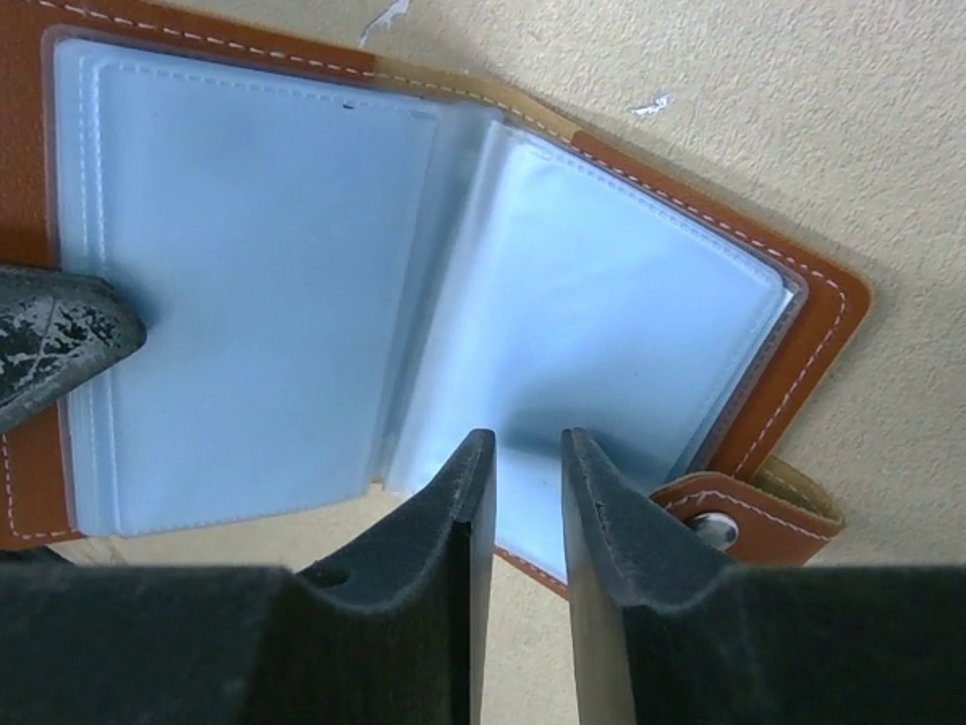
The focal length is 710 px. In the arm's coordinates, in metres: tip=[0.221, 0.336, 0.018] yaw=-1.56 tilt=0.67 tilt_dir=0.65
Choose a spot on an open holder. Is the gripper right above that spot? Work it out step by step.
Open holder: at (395, 295)
Going straight down, the gripper lands at: (536, 435)
Gap right in the picture ≈ -0.027 m
Gap up in the picture ≈ 0.030 m
Picture right, in the arm's axes = (cos(yaw), sin(yaw)) = (cos(-1.56), sin(-1.56)) = (0.011, -1.000)
Picture up, in the arm's axes = (-sin(yaw), cos(yaw)) = (1.000, 0.011)
Move = gap right · picture right + gap up · picture up = -0.027 · (0.011, -1.000) + 0.030 · (1.000, 0.011) = (0.030, 0.027) m
New position = tip + move = (0.221, 0.336) + (0.030, 0.027) = (0.251, 0.363) m
Distance to move = √(0.030² + 0.027²) = 0.040 m
Lined up (within 0.02 m)? 0.040 ≥ 0.02, so no
